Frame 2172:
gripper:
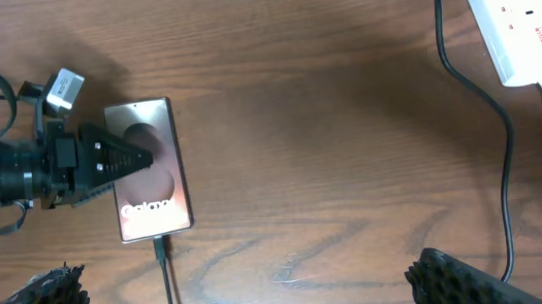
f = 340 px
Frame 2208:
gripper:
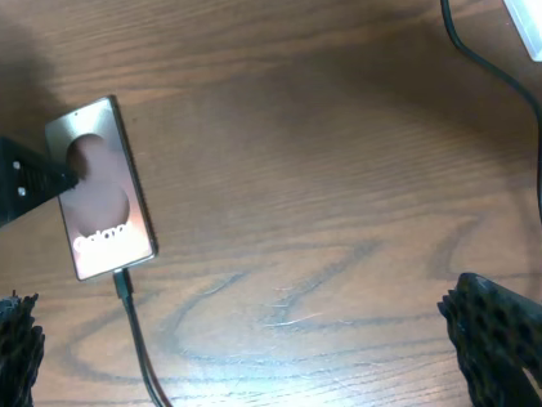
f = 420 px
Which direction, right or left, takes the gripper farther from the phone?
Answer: right
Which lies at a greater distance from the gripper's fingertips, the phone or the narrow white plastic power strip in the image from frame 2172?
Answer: the narrow white plastic power strip
